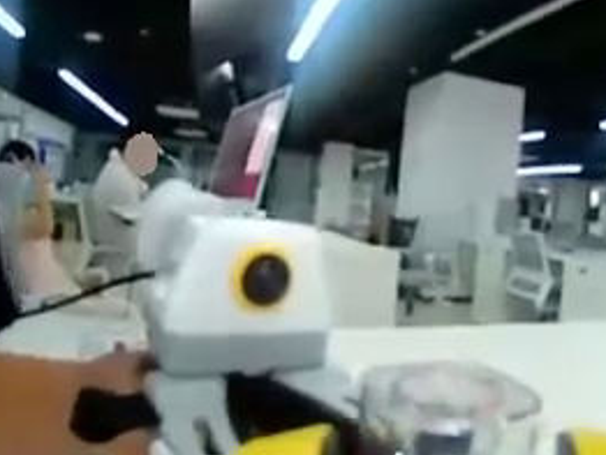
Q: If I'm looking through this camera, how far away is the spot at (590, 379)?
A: It's about 55.0 cm away.
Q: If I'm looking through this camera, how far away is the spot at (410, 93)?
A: It's about 556.8 cm away.
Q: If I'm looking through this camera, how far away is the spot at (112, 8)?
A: It's about 407.8 cm away.
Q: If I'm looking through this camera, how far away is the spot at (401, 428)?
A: It's about 9.2 cm away.
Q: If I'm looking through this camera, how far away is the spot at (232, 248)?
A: It's about 18.9 cm away.
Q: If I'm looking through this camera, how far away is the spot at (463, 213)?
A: It's about 481.2 cm away.
